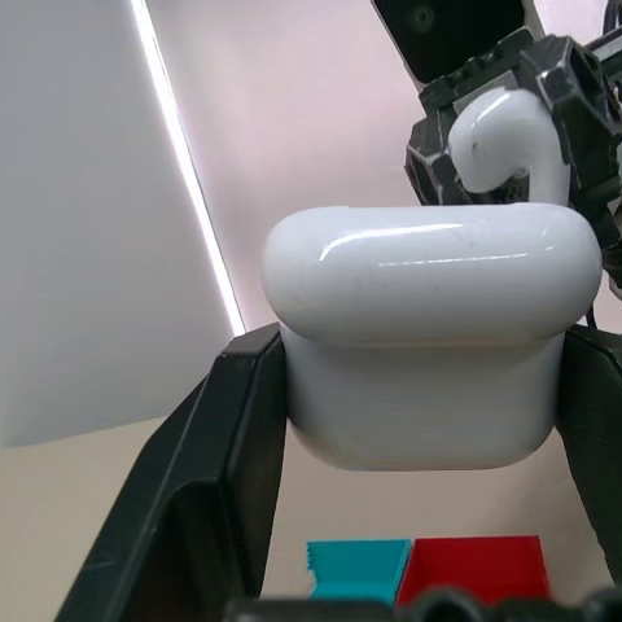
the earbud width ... 3 centimetres
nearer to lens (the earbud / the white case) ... the white case
